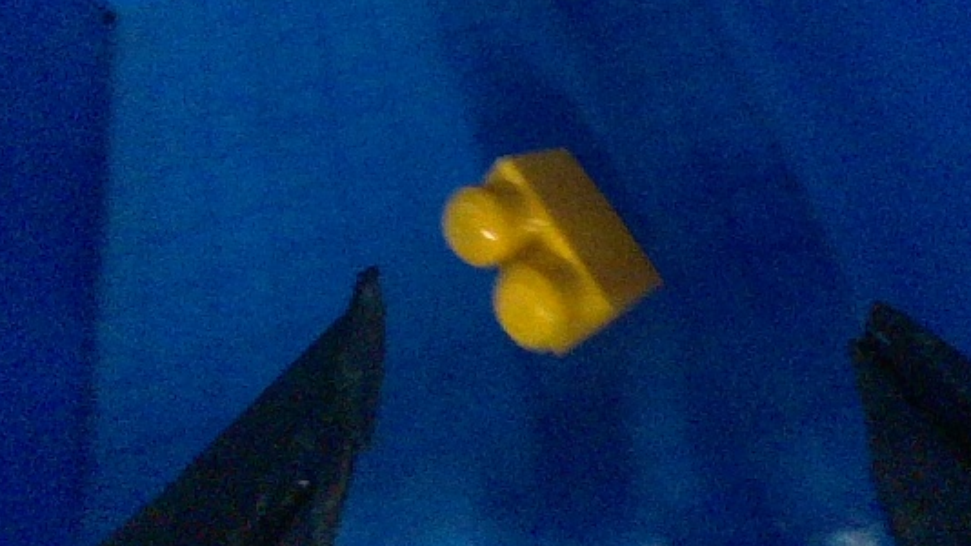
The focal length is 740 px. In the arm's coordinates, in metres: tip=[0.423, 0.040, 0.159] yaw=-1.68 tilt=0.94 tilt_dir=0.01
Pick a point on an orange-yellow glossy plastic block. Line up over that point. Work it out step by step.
Orange-yellow glossy plastic block: pixel (537, 222)
Spot straight below the gripper: (667, 419)
Offset right in the image ≈ -0.041 m
Offset up in the image ≈ 0.070 m
Image right, in the arm's axes = (cos(yaw), sin(yaw)) = (cos(-1.68), sin(-1.68)) = (-0.109, -0.994)
Image up, in the arm's axes = (-sin(yaw), cos(yaw)) = (0.994, -0.109)
Move = offset right * image right + offset up * image up = -0.041 * (-0.109, -0.994) + 0.070 * (0.994, -0.109) = (0.074, 0.033) m
New position = tip + move = (0.423, 0.040) + (0.074, 0.033) = (0.497, 0.073) m
Length of the move = sqrt(0.074^2 + 0.033^2) = 0.081 m
Lined up before the move (within 0.02 m)? 0.081 >= 0.02, so no
